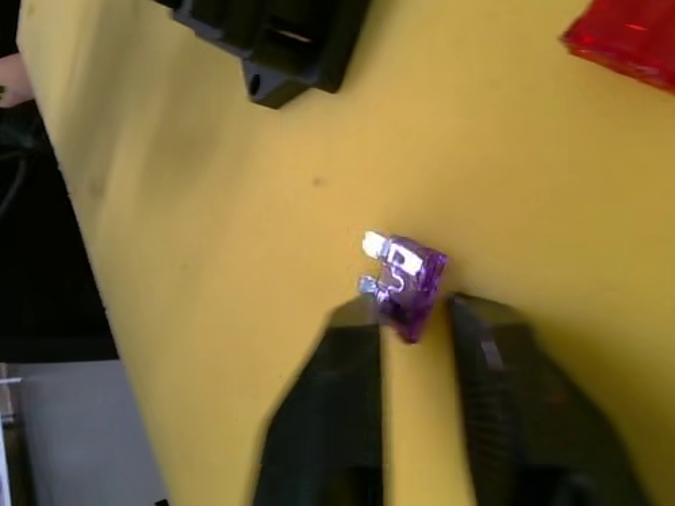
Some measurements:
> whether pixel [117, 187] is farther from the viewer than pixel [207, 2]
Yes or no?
yes
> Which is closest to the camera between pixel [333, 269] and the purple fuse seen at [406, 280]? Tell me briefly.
The purple fuse seen at [406, 280], it seems.
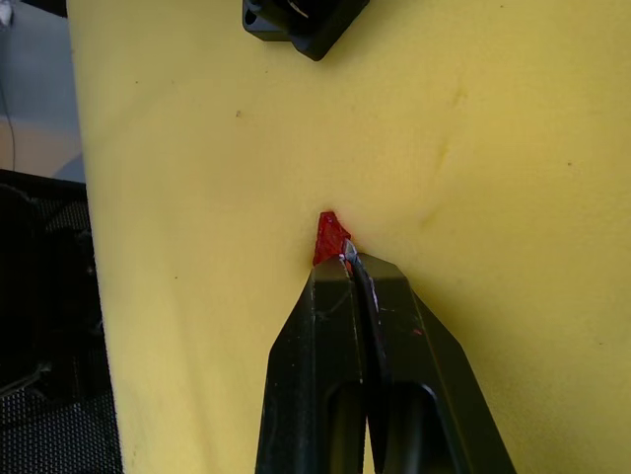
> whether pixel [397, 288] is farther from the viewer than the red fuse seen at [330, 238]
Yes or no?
no
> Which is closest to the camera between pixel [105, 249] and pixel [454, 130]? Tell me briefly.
Pixel [454, 130], it seems.
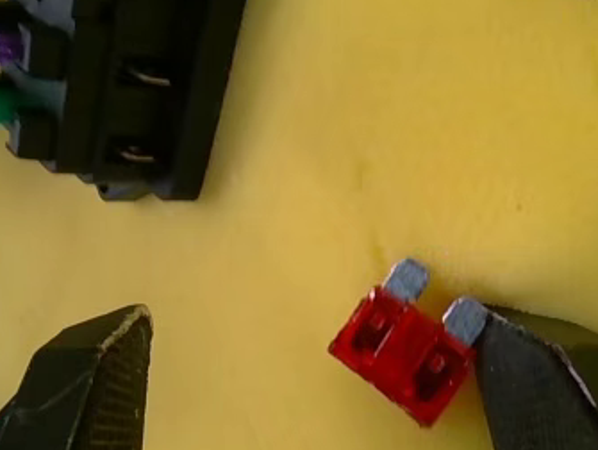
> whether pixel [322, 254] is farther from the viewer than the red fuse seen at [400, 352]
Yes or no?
yes
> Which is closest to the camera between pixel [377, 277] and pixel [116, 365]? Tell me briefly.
Pixel [116, 365], it seems.
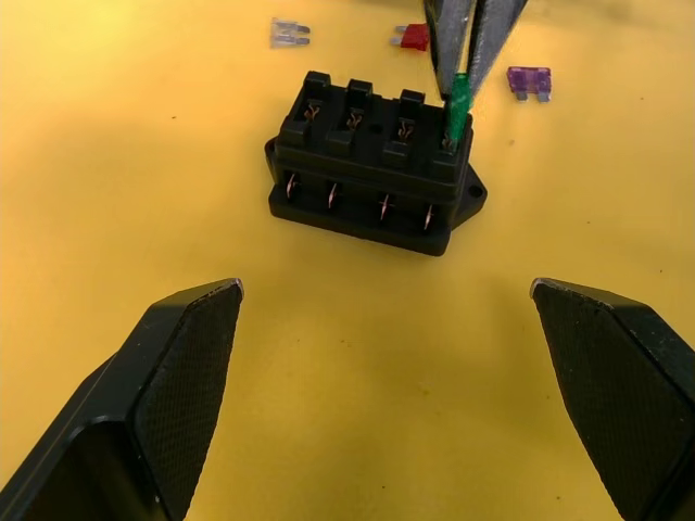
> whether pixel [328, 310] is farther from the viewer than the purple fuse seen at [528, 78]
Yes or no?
no
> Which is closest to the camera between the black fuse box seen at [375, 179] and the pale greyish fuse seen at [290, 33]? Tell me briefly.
The black fuse box, it seems.
